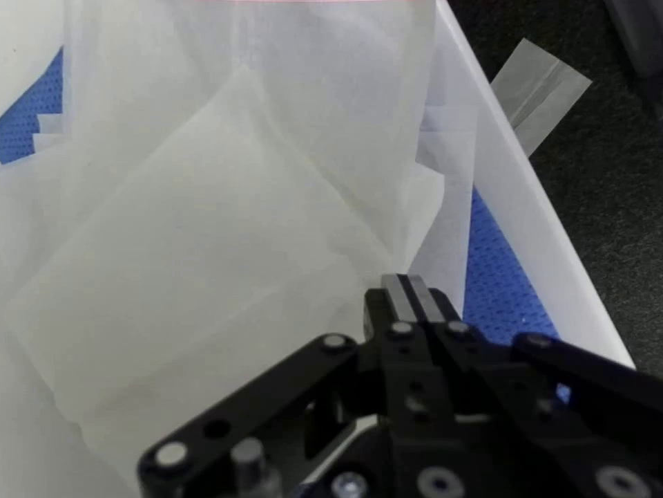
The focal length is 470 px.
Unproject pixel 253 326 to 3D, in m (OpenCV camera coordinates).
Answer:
(-0.035, 0.035, 0.208)

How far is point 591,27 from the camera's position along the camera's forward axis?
35.78 inches

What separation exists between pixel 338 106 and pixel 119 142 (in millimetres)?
100

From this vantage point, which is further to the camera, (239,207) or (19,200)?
(19,200)

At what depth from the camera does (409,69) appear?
0.563 ft

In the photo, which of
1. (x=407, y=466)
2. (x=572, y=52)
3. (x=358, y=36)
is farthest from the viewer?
(x=572, y=52)

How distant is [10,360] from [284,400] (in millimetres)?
267

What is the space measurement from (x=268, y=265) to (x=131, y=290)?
7.5 cm

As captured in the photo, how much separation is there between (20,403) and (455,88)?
1.020 ft

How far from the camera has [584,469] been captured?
0.074 m

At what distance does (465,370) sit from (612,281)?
1086 mm

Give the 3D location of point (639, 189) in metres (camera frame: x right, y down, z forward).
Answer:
(0.610, -0.119, 0.971)

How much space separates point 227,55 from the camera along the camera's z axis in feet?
0.573

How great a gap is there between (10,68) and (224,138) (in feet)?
0.408

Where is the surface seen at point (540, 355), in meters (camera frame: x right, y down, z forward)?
(0.050, 0.026, 0.117)

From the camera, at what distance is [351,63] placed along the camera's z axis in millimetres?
174

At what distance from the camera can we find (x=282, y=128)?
0.178 m

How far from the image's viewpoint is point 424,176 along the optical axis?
0.175 metres

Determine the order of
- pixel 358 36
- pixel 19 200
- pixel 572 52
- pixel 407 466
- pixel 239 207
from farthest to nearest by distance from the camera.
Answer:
pixel 572 52
pixel 19 200
pixel 239 207
pixel 358 36
pixel 407 466

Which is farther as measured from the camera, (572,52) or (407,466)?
(572,52)

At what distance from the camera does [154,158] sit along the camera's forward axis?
20.0cm

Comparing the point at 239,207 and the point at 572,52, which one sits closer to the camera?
the point at 239,207

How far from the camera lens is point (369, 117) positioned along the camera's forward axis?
0.575 ft
